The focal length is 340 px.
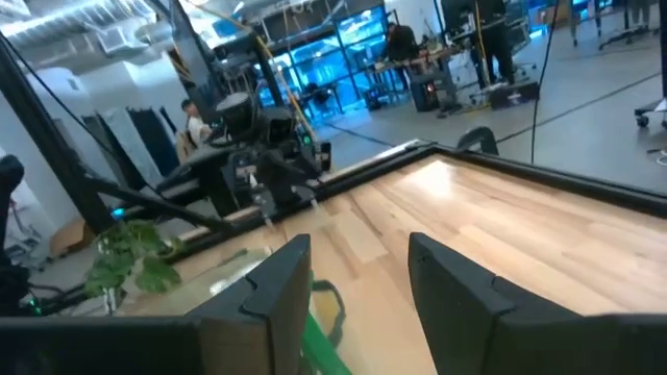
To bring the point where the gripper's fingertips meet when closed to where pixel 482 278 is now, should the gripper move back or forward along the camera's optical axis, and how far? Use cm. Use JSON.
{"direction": "back", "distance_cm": 3.7}

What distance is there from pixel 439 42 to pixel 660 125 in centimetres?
327.7

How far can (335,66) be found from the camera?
5.524 m

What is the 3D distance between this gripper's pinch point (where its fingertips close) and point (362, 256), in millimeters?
387

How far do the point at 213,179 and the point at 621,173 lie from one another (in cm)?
222.8

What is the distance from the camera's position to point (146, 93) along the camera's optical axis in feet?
16.234

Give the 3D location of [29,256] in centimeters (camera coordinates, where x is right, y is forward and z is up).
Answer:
(-417.1, 464.8, -92.8)

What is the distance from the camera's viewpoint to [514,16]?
3951 millimetres

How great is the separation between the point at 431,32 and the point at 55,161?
5557 mm

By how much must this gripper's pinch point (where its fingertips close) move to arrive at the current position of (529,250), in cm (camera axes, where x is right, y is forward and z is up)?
(21.2, 26.6, -4.9)

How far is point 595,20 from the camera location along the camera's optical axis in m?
5.092

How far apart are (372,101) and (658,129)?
155.17 inches

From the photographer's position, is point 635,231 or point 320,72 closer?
point 635,231

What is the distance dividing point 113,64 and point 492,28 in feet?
16.667

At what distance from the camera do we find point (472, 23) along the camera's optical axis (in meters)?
3.963

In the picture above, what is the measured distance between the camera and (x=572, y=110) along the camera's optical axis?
3.089m

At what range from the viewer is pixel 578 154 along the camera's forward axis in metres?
2.322

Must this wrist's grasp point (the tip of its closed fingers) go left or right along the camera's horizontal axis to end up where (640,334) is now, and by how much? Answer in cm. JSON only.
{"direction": "right", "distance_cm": 2.2}

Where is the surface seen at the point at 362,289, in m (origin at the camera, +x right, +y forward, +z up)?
(0.039, 0.417, -0.122)

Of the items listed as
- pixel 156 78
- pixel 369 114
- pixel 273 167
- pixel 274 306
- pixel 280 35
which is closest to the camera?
pixel 274 306

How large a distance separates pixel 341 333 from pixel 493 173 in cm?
39.6

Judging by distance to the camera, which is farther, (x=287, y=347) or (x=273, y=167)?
(x=273, y=167)

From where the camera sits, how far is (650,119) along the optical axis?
237.2 centimetres

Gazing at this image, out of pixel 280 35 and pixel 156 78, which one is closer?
pixel 156 78

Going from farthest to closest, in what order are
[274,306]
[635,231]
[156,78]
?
1. [156,78]
2. [635,231]
3. [274,306]

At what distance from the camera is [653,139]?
2.155 metres

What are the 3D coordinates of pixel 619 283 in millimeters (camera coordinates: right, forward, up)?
(256, 296, -83)
